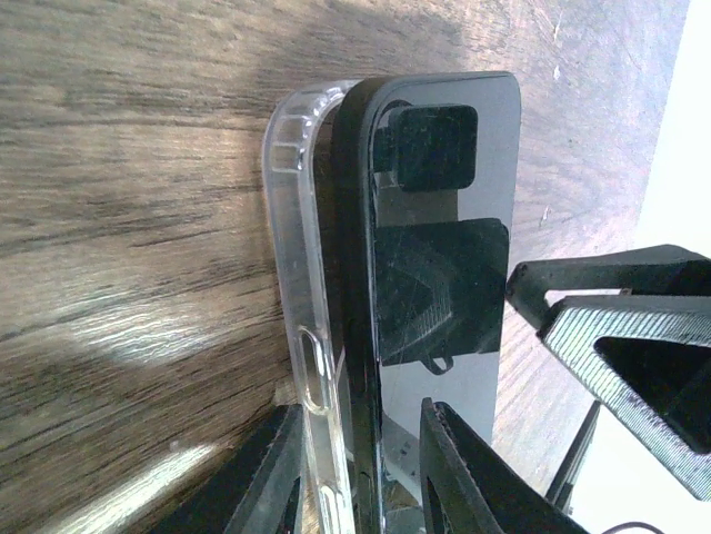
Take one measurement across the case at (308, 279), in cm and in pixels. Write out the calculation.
Real span ≈ 8.1 cm
Edge pixels: (308, 464), (309, 87)
Span in pixels = √((309 - 308)² + (464 - 87)²) = 377 px
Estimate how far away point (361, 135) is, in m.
0.075
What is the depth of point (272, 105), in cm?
7.6
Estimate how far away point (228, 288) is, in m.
0.076
